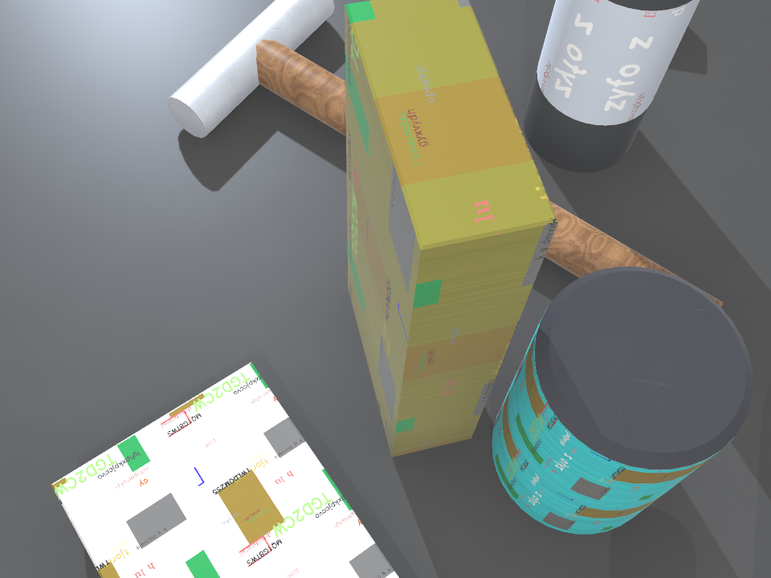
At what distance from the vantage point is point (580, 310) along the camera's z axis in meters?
0.293

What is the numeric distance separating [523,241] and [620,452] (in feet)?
0.291

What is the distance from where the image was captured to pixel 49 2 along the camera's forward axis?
1.633ft

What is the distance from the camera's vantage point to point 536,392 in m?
0.291

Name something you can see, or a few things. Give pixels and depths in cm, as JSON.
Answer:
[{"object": "box", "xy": [434, 214], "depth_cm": 22.0}]

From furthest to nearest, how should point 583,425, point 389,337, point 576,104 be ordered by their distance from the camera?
point 576,104 > point 389,337 > point 583,425

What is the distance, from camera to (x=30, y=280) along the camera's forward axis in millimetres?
414

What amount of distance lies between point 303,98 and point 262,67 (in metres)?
0.029

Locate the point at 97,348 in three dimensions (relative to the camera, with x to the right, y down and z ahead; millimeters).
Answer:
(-135, 28, 399)

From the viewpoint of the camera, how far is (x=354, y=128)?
0.286m

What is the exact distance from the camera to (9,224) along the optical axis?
428 millimetres

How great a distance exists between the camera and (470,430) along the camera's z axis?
0.373 metres

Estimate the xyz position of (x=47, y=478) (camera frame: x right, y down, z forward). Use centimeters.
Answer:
(-14.6, 8.2, 37.0)

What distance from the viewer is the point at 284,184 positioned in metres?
0.445

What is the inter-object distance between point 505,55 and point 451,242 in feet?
0.997

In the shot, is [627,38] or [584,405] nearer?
[584,405]

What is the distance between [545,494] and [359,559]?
0.076 metres

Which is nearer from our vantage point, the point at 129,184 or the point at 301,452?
the point at 301,452
